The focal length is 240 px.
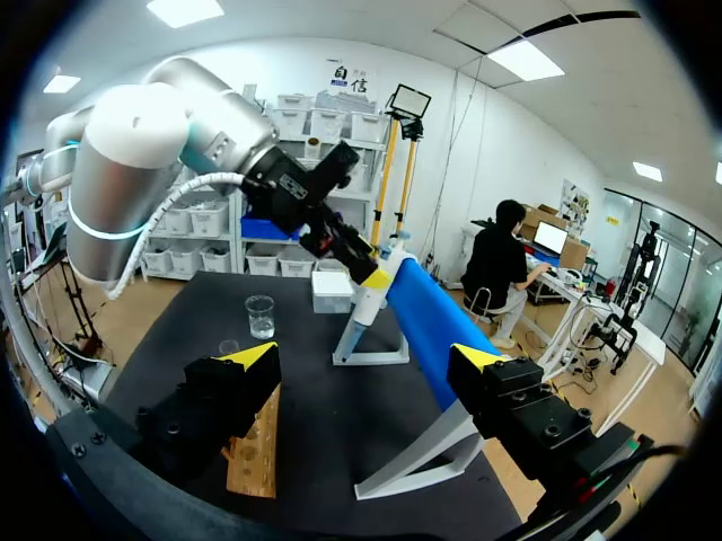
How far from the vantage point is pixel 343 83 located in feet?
6.149

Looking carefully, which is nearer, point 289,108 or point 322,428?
point 322,428

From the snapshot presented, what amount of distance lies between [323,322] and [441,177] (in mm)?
2347

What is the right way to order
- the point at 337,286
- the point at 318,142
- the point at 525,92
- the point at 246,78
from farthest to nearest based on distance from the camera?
1. the point at 525,92
2. the point at 246,78
3. the point at 318,142
4. the point at 337,286

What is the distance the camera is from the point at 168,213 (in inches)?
58.42

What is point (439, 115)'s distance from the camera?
2.157 metres

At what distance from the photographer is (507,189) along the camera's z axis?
8.658ft

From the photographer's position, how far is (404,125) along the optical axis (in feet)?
6.125

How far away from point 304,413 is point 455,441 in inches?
11.10

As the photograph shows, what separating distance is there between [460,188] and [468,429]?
278.9 cm

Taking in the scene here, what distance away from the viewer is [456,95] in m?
2.081

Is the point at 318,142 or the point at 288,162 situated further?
the point at 318,142

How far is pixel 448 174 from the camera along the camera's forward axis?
2.440m

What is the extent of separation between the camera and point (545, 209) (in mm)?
2742

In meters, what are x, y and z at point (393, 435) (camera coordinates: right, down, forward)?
(0.045, 0.283, 0.314)

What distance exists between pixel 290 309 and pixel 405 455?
515 mm

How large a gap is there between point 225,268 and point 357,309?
1.927 m

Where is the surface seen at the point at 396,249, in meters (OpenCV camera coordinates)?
(0.040, -0.018, 0.309)

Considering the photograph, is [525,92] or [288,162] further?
[525,92]

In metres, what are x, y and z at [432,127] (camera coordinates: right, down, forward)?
(0.721, -1.460, 2.202)

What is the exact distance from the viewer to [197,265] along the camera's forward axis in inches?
72.96

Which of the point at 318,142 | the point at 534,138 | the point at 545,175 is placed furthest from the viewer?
the point at 545,175

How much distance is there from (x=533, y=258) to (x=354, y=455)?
1.898 metres
